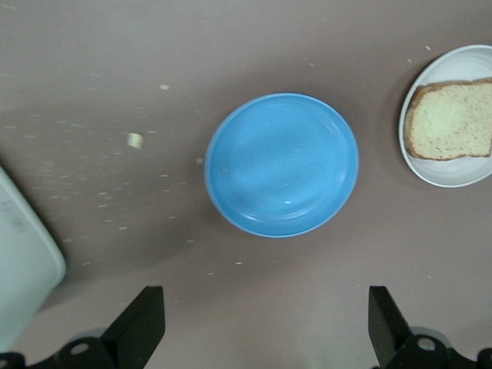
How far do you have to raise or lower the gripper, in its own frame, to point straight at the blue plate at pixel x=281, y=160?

up: 3.8 cm

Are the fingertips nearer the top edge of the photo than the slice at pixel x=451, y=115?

no

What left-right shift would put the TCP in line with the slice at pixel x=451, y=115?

right: 22.9 cm

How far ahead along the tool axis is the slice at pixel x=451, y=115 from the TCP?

approx. 31.4 cm

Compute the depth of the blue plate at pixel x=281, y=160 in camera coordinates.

approx. 46.2 cm

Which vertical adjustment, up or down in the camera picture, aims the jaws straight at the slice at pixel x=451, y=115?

up

